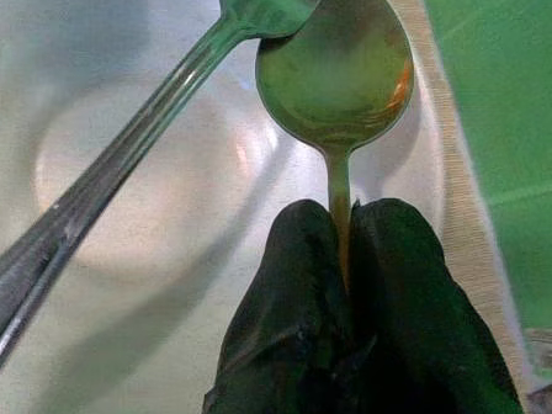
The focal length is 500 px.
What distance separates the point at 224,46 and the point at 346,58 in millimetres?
35

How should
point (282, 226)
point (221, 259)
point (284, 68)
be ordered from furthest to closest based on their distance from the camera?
point (221, 259) > point (284, 68) > point (282, 226)

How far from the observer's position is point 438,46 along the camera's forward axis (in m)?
0.218

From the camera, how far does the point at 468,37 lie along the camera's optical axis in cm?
20.2

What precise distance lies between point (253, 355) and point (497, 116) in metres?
0.173

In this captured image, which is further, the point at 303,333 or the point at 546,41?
the point at 546,41

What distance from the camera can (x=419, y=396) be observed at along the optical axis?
2.38 inches

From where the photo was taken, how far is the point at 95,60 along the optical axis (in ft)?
0.521

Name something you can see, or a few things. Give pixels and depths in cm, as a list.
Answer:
- greenish spoon (334, 75): 12.8 cm

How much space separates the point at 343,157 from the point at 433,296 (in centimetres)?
5.8

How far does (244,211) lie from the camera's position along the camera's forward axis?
0.571ft

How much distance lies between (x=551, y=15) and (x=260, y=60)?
0.112m

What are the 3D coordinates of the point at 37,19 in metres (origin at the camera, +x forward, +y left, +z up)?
(0.151, 0.072, 0.057)

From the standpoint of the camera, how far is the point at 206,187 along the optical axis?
17.1 cm

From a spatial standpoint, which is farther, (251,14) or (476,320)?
(251,14)

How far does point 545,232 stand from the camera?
192 mm

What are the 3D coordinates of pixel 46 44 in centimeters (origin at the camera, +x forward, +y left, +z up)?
(15.4, 7.0, 5.0)

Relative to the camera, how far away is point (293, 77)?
0.127 meters
